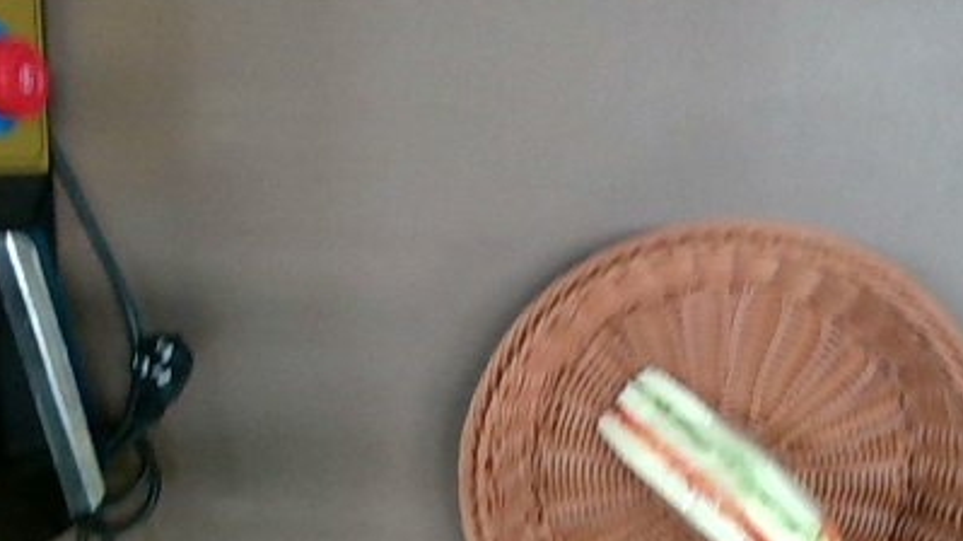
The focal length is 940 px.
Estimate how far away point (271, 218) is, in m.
0.556
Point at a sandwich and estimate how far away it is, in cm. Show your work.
Position in the image: (715, 484)
Edge pixels: (685, 519), (755, 445)
Size in pixels = sqrt((755 - 685)**2 + (519 - 445)**2) = 102 px
Physical size ~ 5.1 cm
Depth = focal length * physical size / size in pixels = 940 * 5.1 / 102 = 47.0 cm
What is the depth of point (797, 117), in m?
0.511
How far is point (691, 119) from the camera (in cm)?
51.7
